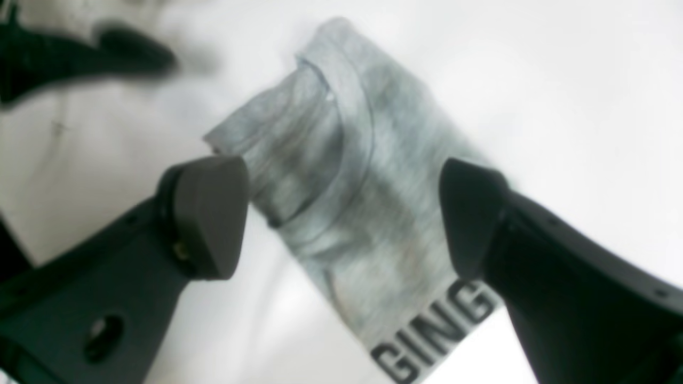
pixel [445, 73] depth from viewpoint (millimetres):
244
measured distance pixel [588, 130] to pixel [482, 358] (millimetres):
196
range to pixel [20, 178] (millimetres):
247
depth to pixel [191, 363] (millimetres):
219
